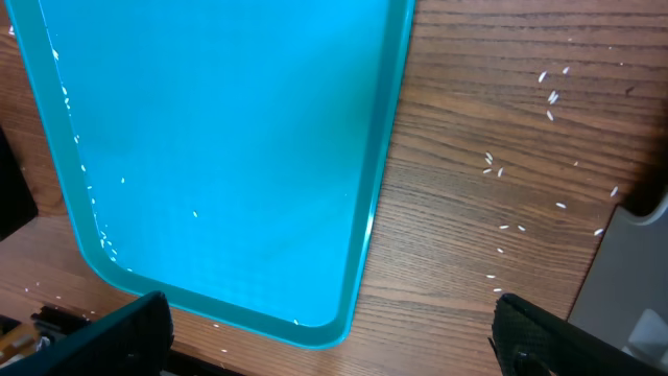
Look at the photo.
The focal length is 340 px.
range the surface at (x=603, y=240) to the surface at (x=339, y=247)	7.4 inches
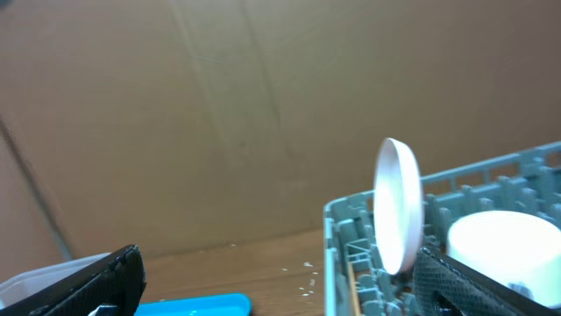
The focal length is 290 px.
range the surface at (x=414, y=303) to the surface at (x=195, y=60)	23.2 inches
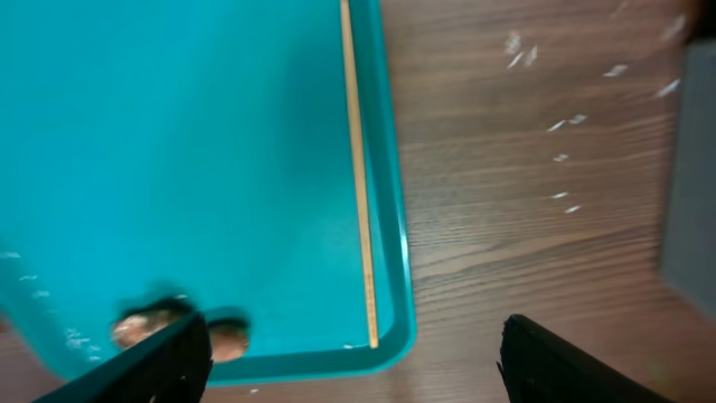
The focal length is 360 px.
range the surface at (x=519, y=231) to the surface at (x=498, y=78)	4.0 inches
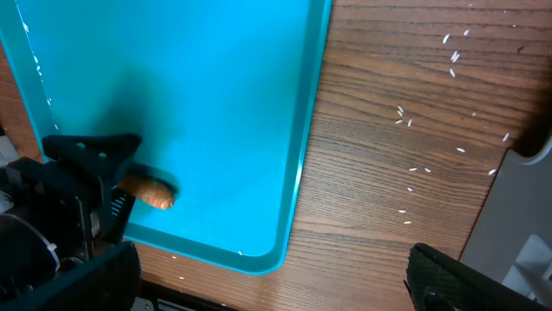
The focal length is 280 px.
range the surface at (x=23, y=229) to the surface at (x=268, y=138)	7.6 inches
